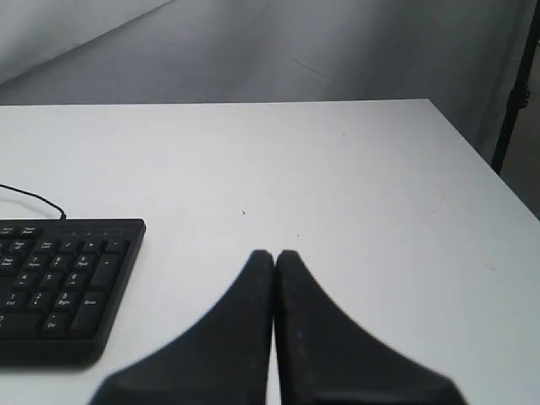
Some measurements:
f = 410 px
L/R offset to the keyboard at pixel column 66, row 267 from the tips? (in inches) Use signs: + is left. 6.4
How much approach distance remains between the fingertips and the keyboard at pixel column 66, row 267? (in inches) 7.6
